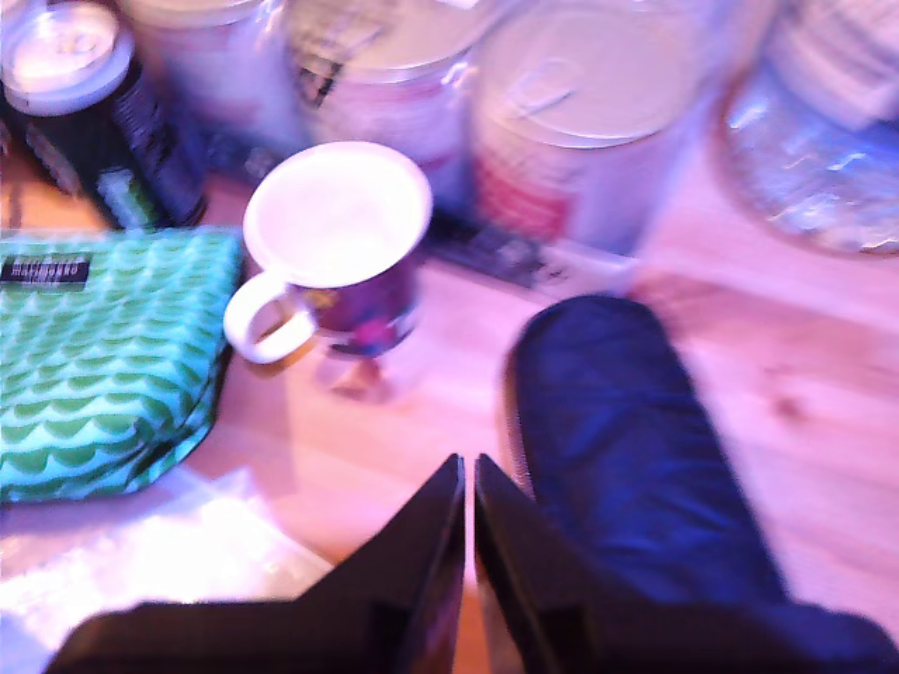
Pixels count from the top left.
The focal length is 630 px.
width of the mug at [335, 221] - 7.6 centimetres.
